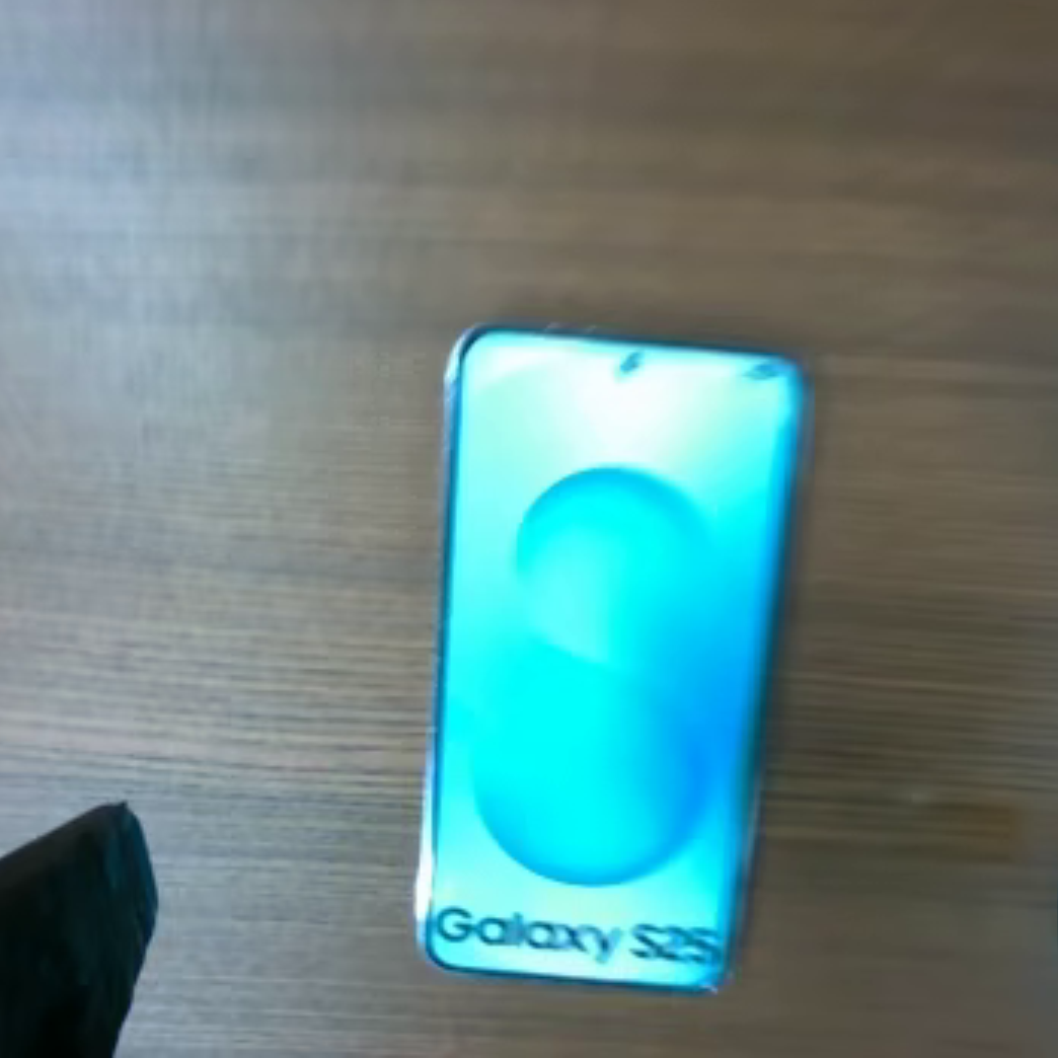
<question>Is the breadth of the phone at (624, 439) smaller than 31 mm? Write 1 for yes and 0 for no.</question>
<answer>0</answer>
